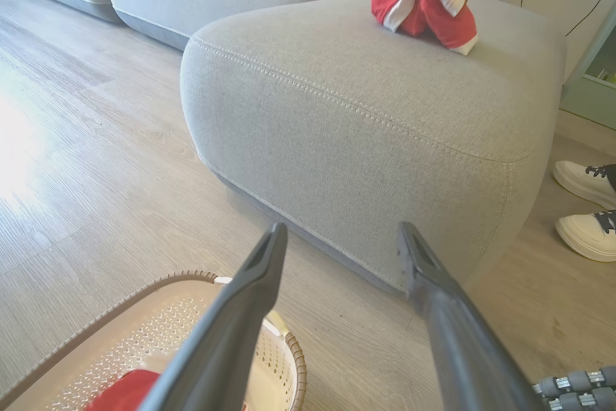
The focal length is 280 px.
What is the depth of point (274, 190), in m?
0.454
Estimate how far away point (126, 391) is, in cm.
32.0
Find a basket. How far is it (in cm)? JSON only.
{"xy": [145, 326], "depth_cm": 33.9}
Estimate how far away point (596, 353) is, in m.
0.502
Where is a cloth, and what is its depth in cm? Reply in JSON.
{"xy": [411, 16], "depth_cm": 38.3}
